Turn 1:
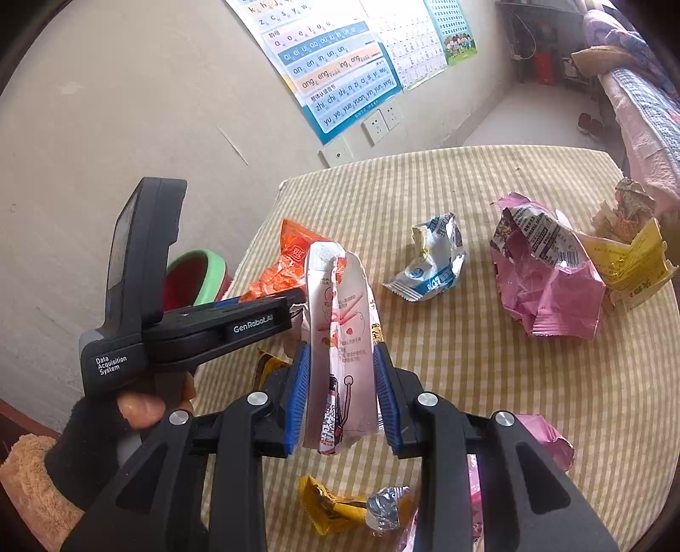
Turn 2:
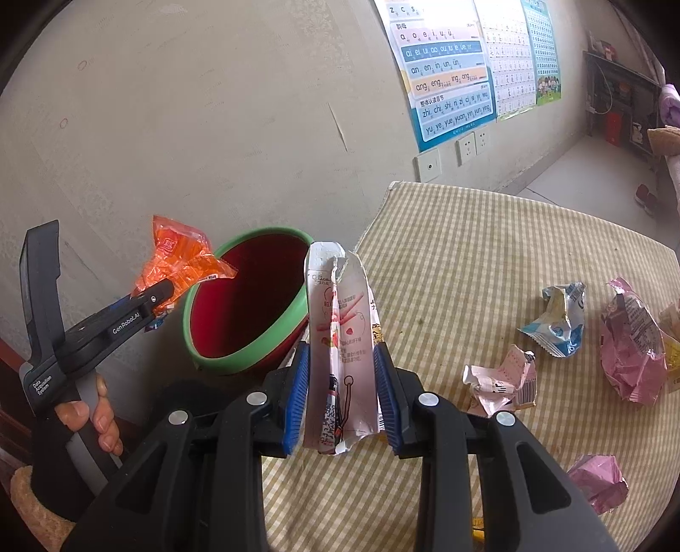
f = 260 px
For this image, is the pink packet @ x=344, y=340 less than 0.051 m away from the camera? No
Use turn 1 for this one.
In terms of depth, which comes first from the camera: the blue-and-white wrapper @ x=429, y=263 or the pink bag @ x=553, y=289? The pink bag
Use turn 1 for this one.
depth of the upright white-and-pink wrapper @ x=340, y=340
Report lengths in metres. 0.117 m
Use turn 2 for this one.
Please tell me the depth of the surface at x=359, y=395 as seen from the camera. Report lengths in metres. 0.106 m
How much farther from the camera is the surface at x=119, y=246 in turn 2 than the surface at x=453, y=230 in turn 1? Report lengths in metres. 0.171 m
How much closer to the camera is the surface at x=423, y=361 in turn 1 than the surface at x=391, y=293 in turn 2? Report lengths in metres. 0.107 m
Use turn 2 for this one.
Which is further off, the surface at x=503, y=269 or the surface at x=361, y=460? The surface at x=503, y=269
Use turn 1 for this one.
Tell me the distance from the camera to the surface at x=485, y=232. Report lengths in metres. 0.219 m
